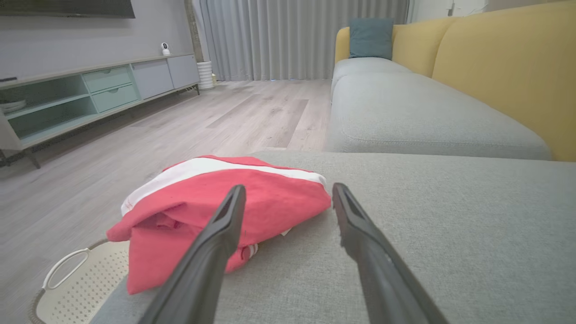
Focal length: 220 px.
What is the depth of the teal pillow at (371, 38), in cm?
231.3
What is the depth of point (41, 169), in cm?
126.0
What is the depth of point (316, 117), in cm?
181.5
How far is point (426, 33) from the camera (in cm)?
145.0
